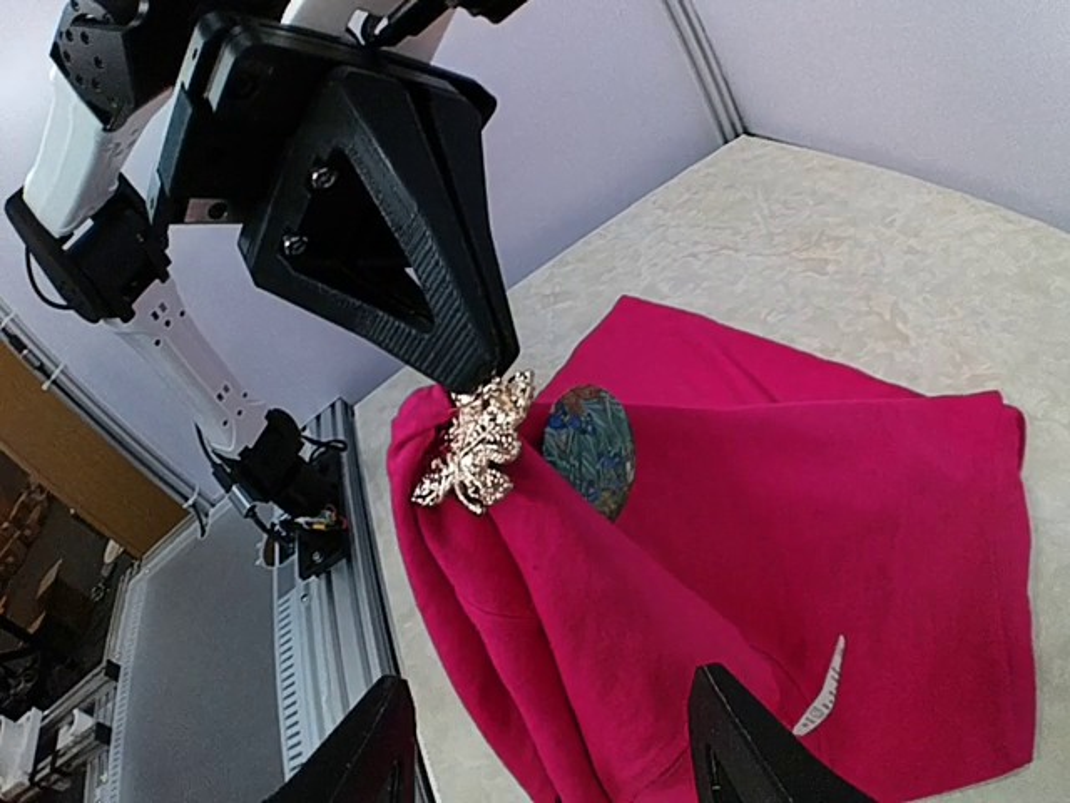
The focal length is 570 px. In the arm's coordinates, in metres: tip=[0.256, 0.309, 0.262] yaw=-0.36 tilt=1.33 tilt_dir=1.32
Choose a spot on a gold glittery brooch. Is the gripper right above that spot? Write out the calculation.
Gold glittery brooch: pixel (480, 444)
Spot straight below the gripper: below the image
Offset right in the image ≈ -0.006 m
Offset up in the image ≈ 0.050 m
Image right, in the arm's axes = (cos(yaw), sin(yaw)) = (cos(-0.36), sin(-0.36)) = (0.936, -0.352)
Image up, in the arm's axes = (-sin(yaw), cos(yaw)) = (0.352, 0.936)
Move = offset right × image right + offset up × image up = -0.006 × (0.936, -0.352) + 0.050 × (0.352, 0.936) = (0.012, 0.049) m
New position = tip + move = (0.256, 0.309) + (0.012, 0.049) = (0.268, 0.358) m
Length of the move = √(0.012² + 0.049²) = 0.050 m
Lined up (within 0.02 m)? 0.050 ≥ 0.02, so no
